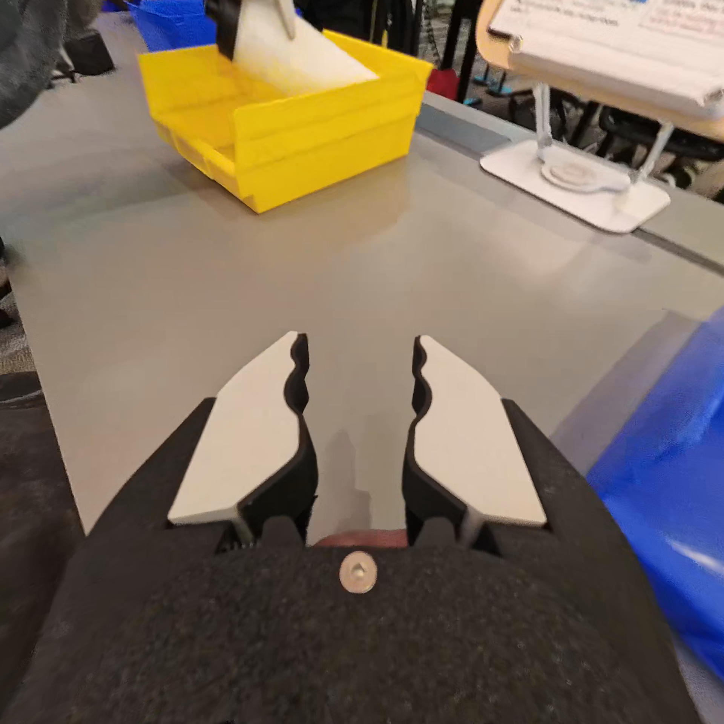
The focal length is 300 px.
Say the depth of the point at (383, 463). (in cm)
20.1 cm
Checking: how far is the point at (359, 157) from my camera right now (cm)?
39.5 cm
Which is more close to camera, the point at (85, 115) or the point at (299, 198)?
the point at (299, 198)
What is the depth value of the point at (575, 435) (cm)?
21.9 cm
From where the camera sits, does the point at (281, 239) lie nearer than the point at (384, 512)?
no
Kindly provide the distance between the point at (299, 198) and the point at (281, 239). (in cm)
8.8 cm
